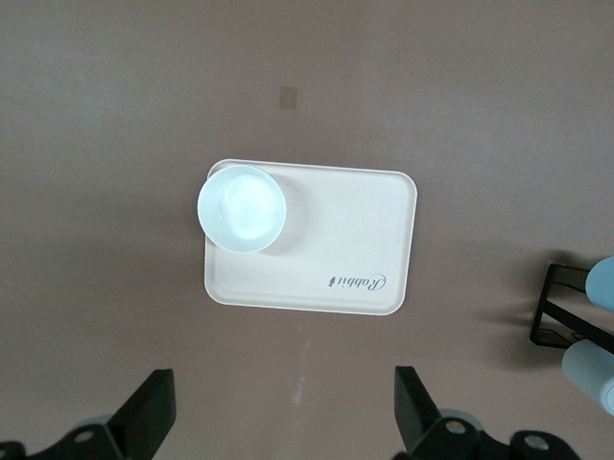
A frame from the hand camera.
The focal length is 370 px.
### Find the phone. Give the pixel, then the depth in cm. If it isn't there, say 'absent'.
absent

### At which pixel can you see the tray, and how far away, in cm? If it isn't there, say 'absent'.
(337, 240), 56.2 centimetres

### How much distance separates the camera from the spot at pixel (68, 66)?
52.2 centimetres.

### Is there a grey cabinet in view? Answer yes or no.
No.

